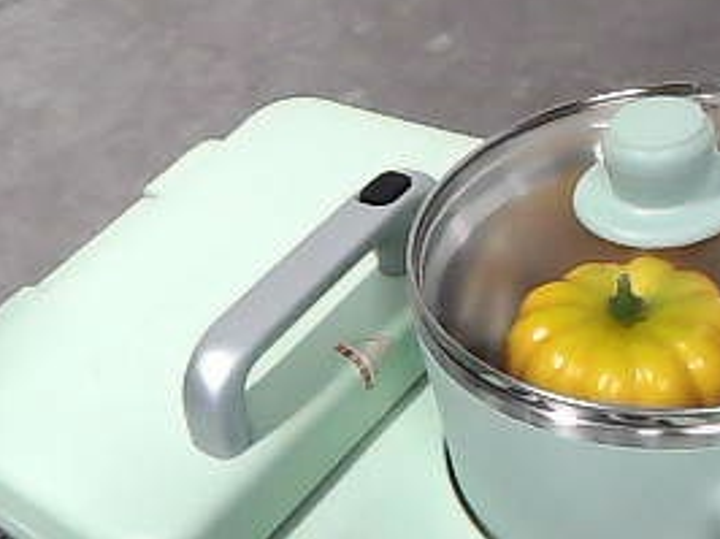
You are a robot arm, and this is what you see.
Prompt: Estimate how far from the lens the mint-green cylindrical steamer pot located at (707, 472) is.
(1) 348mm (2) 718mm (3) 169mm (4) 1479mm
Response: 1

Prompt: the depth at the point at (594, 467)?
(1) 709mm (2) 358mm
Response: 2

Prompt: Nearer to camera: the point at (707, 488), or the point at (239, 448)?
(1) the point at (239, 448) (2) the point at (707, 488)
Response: 2

